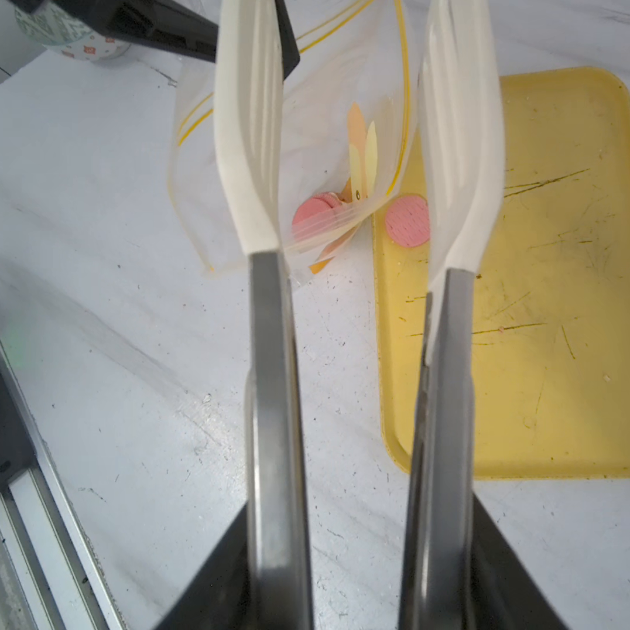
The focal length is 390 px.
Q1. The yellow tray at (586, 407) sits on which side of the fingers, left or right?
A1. From what I can see, right.

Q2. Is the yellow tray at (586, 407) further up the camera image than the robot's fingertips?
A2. Yes.

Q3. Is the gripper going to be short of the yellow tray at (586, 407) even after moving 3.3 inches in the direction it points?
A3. Yes.

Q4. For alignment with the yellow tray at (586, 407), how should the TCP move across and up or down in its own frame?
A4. Move 6.5 inches to the right and 4.7 inches down.

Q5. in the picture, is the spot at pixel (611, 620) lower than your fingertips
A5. Yes.

